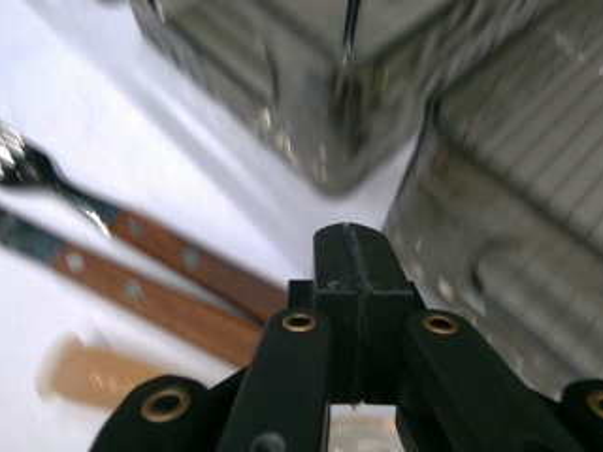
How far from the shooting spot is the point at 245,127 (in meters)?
0.192

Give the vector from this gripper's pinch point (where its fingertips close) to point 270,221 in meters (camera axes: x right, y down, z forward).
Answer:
(-0.023, -0.011, 0.059)

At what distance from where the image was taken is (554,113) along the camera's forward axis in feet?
0.639

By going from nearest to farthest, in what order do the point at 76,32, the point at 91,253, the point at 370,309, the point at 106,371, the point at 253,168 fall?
the point at 370,309
the point at 106,371
the point at 91,253
the point at 253,168
the point at 76,32

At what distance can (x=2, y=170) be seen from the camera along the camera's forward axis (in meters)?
0.181

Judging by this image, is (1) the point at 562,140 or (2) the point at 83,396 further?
(1) the point at 562,140

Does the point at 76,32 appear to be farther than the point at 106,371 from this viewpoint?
Yes

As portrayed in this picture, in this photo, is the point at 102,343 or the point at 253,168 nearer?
the point at 102,343

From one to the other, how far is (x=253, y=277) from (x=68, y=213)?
0.285 ft

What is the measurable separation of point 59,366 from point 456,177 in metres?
0.137

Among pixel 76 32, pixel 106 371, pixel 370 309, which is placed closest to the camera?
pixel 370 309

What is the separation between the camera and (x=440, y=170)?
10.6 cm

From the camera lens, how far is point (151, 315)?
0.471 feet

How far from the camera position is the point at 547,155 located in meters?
0.184

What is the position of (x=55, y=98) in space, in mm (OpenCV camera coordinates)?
(-121, -63, 201)

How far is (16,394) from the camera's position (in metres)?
0.141

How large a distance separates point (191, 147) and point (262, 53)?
0.067m

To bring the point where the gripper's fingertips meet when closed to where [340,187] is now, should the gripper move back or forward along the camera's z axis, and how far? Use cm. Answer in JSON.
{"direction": "forward", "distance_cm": 5.6}

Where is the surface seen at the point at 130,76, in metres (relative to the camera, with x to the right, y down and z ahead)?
(-0.086, -0.076, 0.207)

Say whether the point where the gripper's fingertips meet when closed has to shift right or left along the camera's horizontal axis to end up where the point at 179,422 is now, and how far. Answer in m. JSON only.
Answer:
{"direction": "left", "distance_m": 0.025}

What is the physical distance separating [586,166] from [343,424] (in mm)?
154

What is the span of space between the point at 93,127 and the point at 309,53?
127 mm

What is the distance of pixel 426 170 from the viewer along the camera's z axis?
110mm

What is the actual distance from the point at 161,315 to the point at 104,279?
0.026m

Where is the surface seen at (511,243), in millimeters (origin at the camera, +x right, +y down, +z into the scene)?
(53, 5, 103)

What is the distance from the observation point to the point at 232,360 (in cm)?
13.7

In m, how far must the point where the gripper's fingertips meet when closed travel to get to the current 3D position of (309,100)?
0.054
